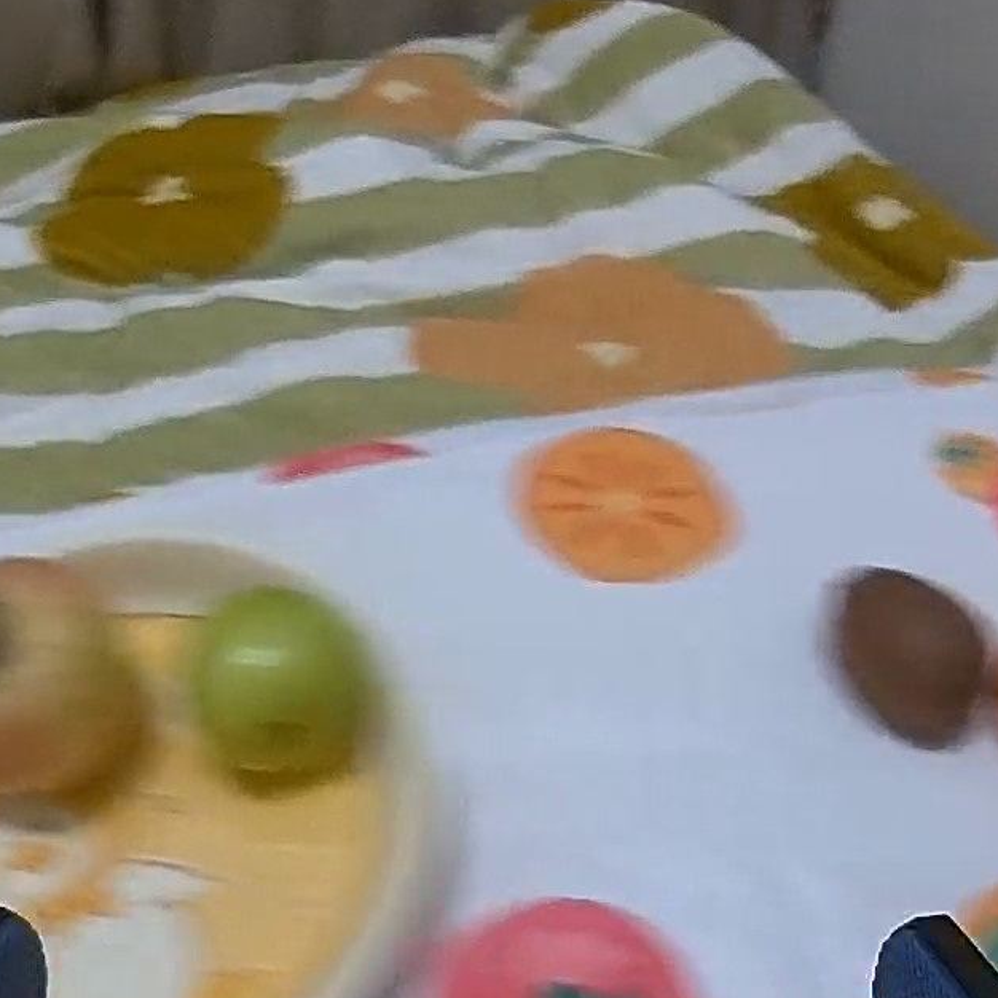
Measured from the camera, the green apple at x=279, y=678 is 26.5 cm away.
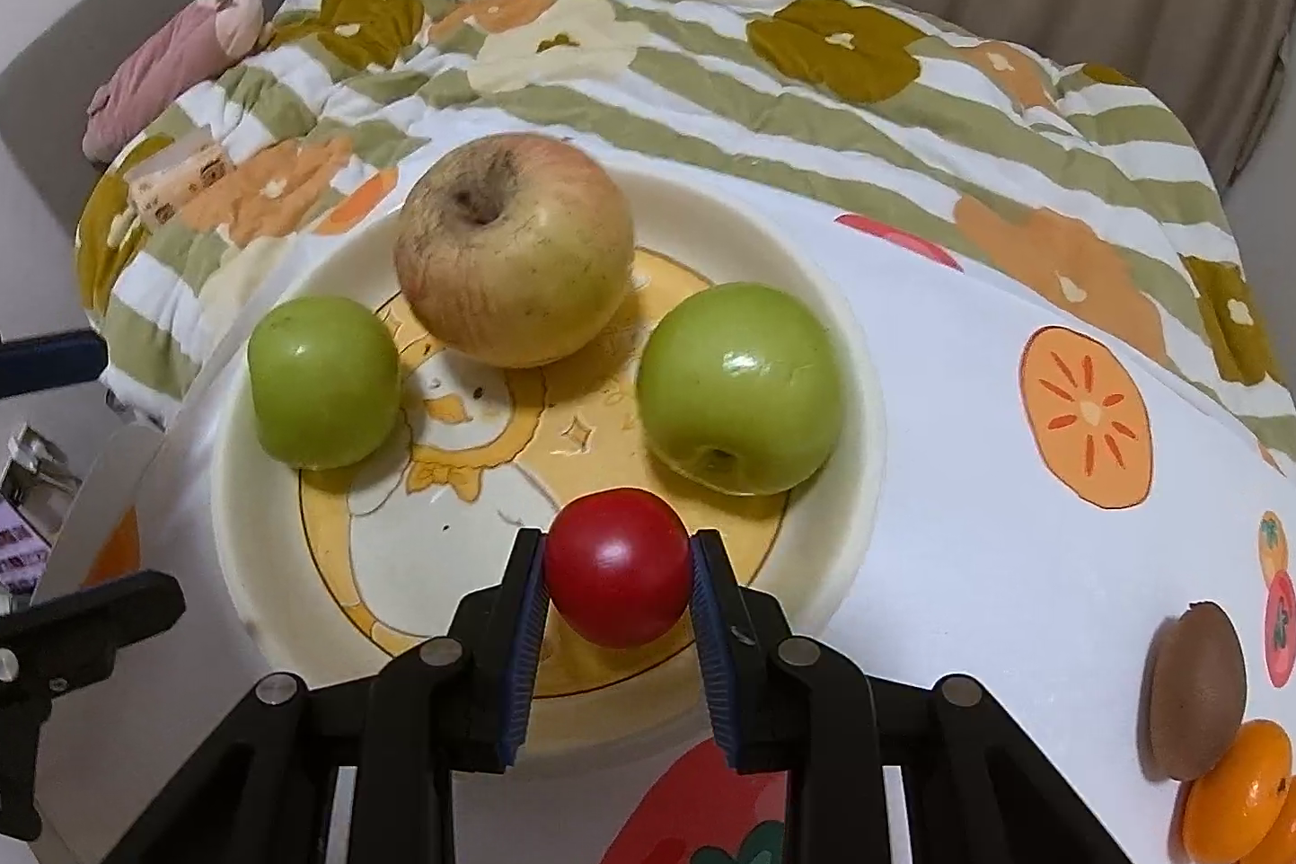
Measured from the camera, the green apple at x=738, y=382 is 12.0 cm away.
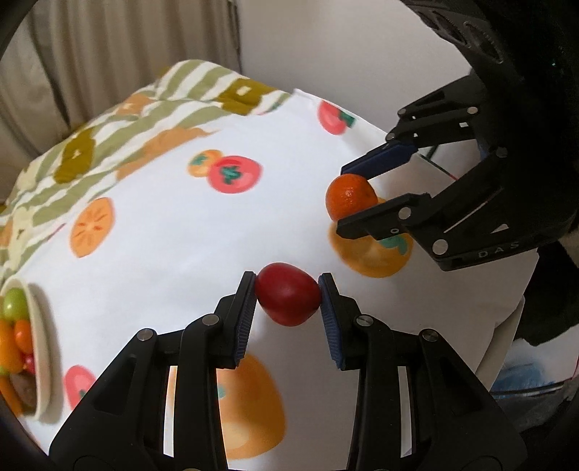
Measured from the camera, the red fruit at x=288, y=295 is 10.1 cm away.
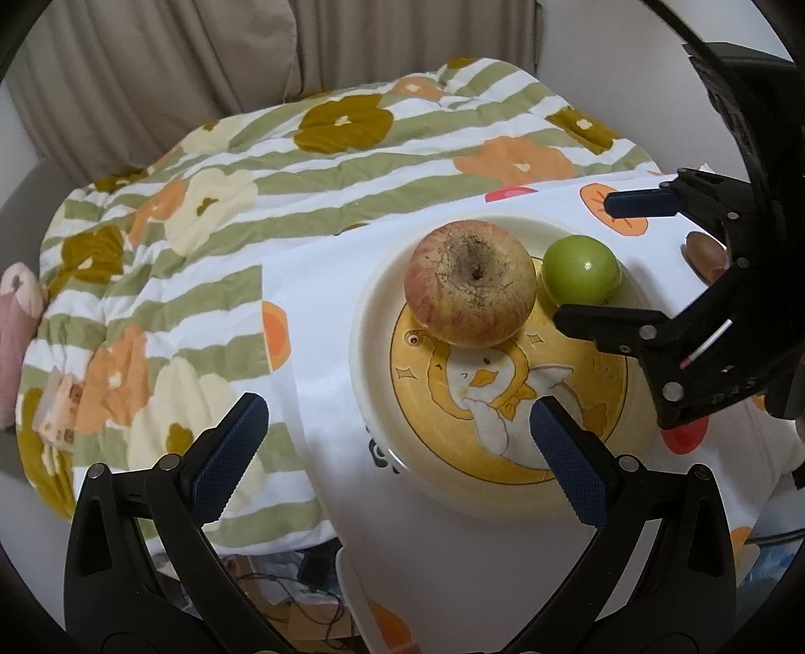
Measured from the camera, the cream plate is 16.9 cm away.
